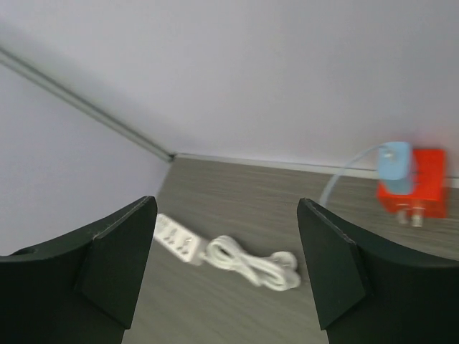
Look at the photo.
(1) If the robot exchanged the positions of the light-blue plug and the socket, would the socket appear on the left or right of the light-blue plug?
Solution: right
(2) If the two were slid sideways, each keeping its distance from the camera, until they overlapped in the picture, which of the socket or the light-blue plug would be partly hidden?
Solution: the socket
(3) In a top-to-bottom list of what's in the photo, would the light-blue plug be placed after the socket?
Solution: no
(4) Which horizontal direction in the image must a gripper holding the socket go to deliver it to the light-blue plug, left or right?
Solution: right
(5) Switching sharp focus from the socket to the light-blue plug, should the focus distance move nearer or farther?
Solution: nearer
